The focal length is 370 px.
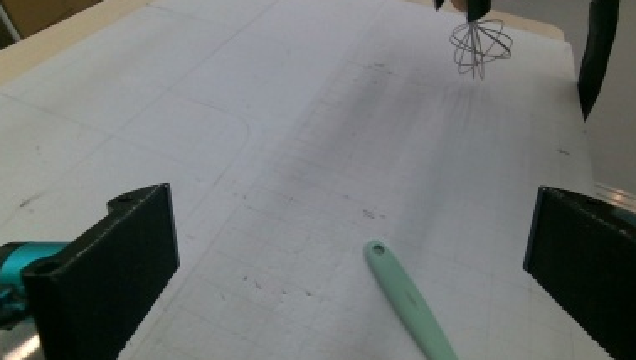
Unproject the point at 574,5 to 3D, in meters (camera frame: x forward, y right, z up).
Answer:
(2.153, 1.516, 1.030)

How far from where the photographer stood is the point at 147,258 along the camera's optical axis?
0.081 metres

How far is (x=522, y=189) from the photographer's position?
29.2 cm

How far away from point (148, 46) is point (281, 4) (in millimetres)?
183

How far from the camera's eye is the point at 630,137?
1379 mm

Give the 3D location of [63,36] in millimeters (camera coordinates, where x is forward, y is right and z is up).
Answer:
(396, -280, 158)

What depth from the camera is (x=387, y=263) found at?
0.231m

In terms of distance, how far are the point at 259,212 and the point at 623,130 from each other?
1682 millimetres

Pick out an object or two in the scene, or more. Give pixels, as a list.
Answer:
- wire cage [478, 49]

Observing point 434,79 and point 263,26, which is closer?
point 434,79

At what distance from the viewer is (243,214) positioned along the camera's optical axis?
253 millimetres

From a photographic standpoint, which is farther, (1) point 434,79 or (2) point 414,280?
(1) point 434,79

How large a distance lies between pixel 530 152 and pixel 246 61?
11.27 inches

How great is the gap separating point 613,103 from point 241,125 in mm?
1788

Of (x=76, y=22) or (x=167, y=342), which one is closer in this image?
(x=167, y=342)

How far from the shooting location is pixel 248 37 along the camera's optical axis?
41.0 centimetres

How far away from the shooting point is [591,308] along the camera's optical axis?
0.062m

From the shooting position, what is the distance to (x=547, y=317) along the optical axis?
22.2 cm
